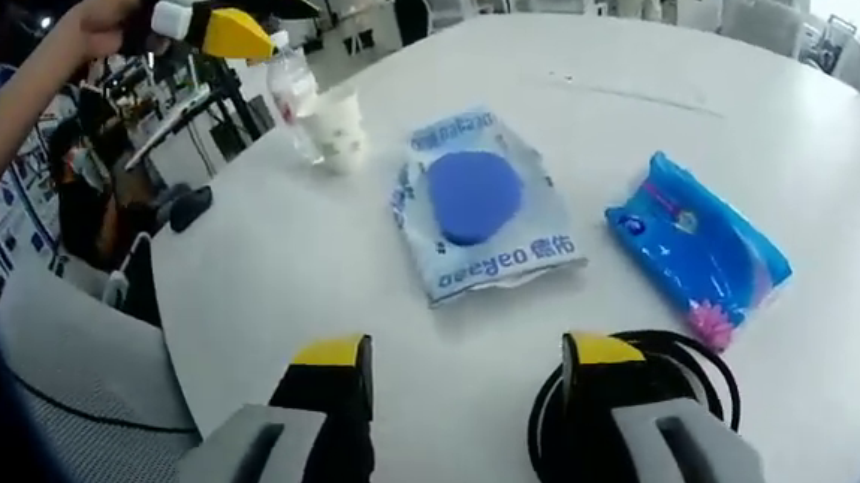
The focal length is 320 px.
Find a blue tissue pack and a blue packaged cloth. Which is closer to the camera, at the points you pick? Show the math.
Blue tissue pack: at (699, 251), depth ≈ 15.9 cm
Blue packaged cloth: at (533, 244), depth ≈ 19.9 cm
Depths: 15.9 < 19.9
Closer: blue tissue pack
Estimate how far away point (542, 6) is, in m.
2.172
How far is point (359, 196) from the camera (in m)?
0.305
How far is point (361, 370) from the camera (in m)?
0.084
